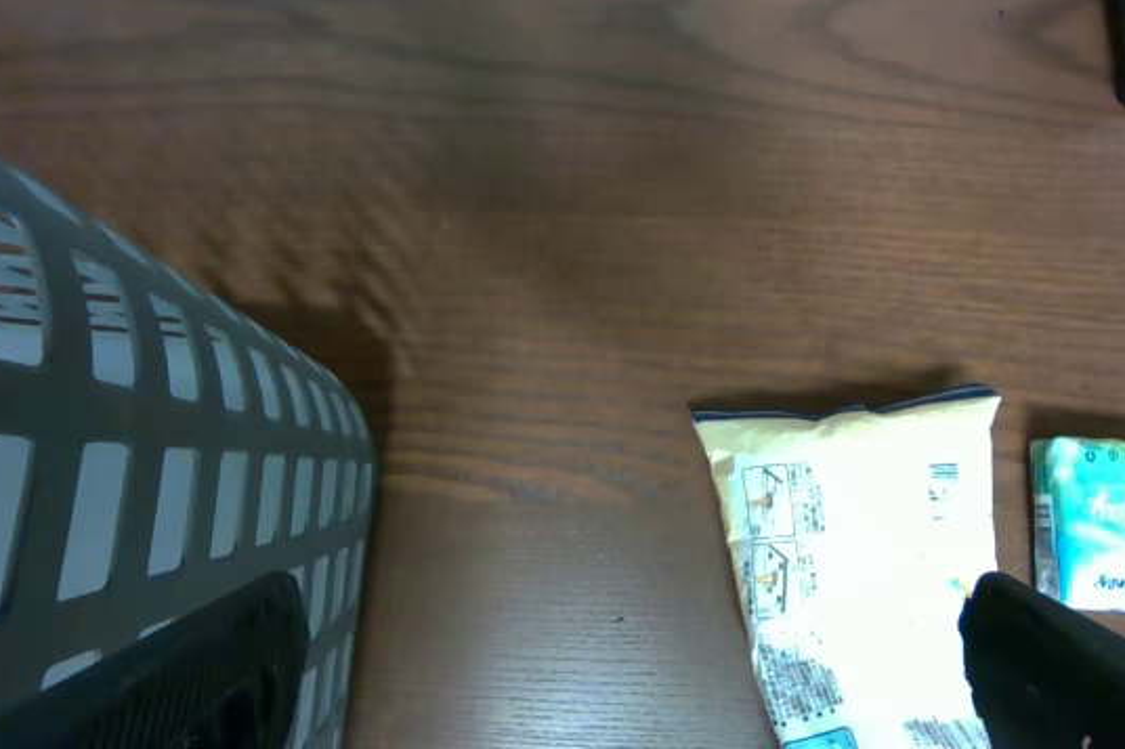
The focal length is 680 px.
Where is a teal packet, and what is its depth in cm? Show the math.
Location: (1107, 550)
Edges: (1103, 442), (1110, 609)
Apparent span = √((1110 - 1103)² + (609 - 442)²) = 167 px
Real span ≈ 7.2 cm
Depth = focal length · real span / apparent span = 680 · 7.2 / 167 = 29.3 cm
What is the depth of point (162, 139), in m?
0.348
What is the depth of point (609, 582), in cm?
31.7
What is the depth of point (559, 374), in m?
0.331
